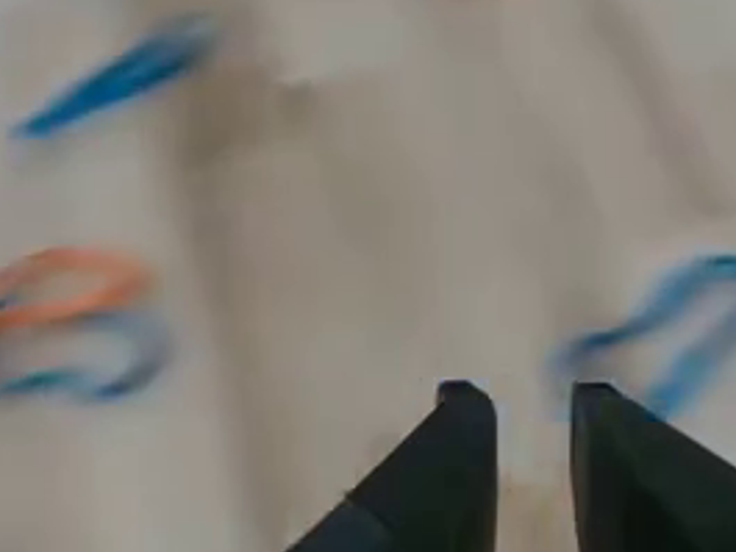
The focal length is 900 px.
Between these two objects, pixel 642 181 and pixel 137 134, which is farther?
pixel 137 134

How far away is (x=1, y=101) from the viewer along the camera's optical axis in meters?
0.385

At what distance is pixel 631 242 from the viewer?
0.941ft

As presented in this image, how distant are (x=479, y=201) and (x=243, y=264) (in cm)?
8.5

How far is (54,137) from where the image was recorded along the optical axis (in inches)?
14.52

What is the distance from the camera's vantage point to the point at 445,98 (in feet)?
1.085

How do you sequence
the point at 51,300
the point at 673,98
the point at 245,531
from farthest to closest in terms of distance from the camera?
the point at 51,300 > the point at 673,98 > the point at 245,531

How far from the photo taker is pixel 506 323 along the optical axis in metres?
0.286

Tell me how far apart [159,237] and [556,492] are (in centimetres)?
16.9

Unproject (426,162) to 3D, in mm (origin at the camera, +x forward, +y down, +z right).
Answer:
(320, -41, 21)

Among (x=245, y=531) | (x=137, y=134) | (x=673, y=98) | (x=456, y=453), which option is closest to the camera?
(x=456, y=453)

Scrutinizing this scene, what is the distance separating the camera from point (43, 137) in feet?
1.215

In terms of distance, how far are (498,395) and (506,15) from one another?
0.500 ft

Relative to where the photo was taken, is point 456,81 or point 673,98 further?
point 456,81

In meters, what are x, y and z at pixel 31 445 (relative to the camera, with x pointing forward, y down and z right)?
(0.309, 0.056, -0.110)

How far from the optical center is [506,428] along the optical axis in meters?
0.271

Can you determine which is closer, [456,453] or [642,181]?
[456,453]

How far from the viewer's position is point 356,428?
0.283 meters

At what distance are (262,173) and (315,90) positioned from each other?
0.130 feet

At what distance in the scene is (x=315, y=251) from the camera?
1.036 ft

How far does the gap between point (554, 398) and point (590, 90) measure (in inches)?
4.56

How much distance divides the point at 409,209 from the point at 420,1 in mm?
95

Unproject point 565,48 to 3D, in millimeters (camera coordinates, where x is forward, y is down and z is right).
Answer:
(327, -84, 73)
